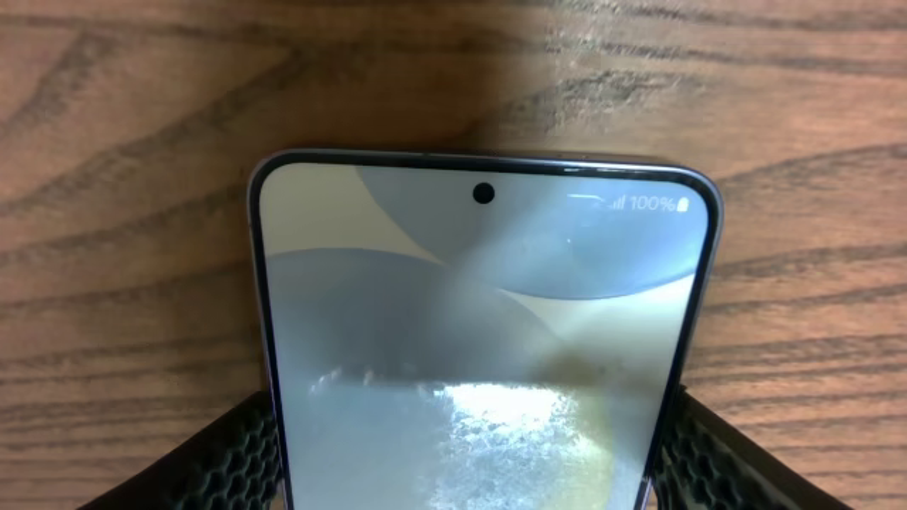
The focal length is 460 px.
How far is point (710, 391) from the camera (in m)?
0.09
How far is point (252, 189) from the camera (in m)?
0.07
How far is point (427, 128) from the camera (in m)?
0.08
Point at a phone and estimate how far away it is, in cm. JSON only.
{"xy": [483, 281], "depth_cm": 7.4}
